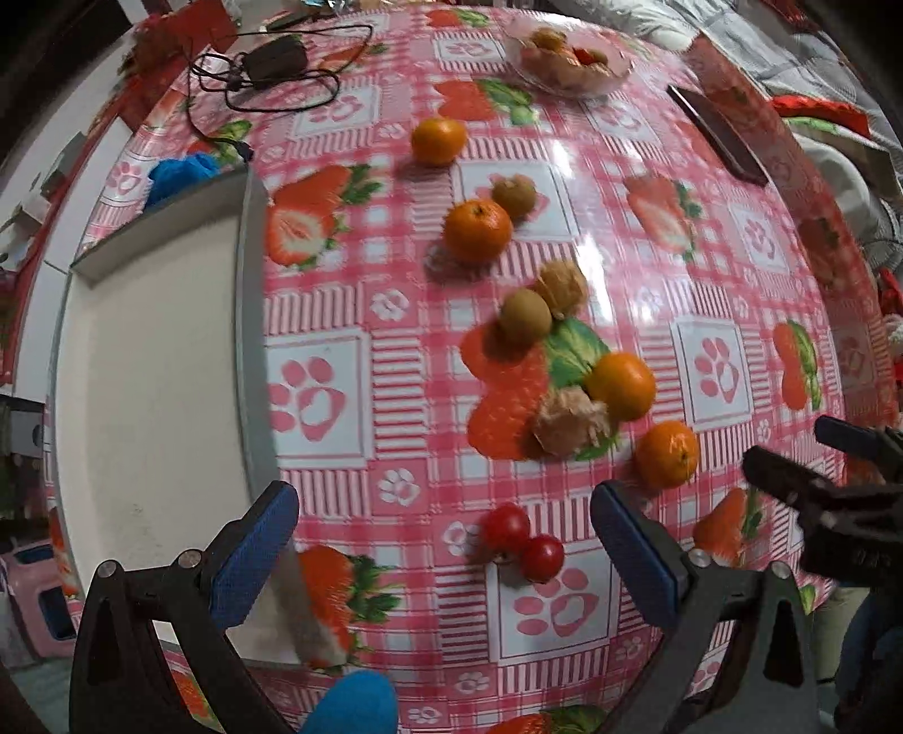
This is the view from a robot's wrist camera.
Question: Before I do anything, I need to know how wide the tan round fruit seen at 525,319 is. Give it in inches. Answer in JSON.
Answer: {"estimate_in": 1.0}

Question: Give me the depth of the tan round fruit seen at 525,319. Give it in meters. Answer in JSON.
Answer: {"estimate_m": 0.161}

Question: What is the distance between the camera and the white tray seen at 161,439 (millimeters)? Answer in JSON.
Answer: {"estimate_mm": 166}

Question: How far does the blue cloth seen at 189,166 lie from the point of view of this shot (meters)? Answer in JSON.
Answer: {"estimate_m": 0.173}

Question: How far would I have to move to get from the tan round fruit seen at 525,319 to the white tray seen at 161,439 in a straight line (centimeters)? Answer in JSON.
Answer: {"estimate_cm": 22.9}

